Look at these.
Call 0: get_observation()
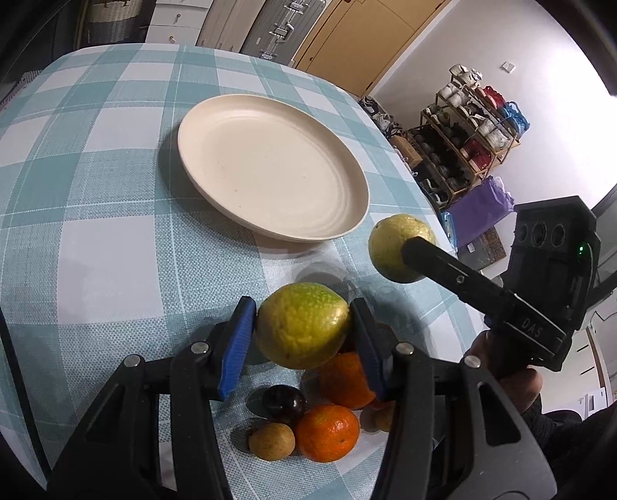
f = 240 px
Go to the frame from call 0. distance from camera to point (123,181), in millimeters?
141

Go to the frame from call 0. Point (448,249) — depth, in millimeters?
357

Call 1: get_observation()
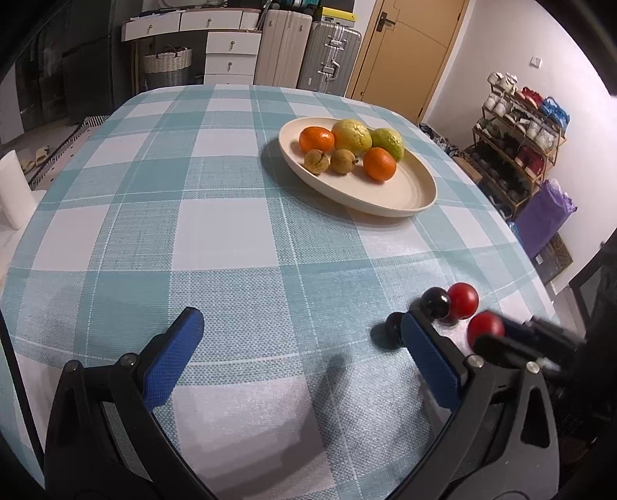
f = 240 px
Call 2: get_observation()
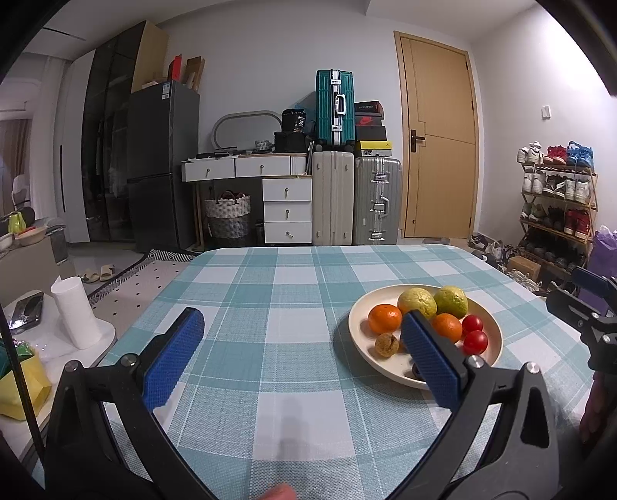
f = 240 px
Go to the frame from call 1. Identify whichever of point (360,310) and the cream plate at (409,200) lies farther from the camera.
cream plate at (409,200)

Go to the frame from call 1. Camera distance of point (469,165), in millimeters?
1380

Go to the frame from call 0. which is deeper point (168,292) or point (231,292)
point (231,292)

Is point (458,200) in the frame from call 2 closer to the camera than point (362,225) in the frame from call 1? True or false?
false

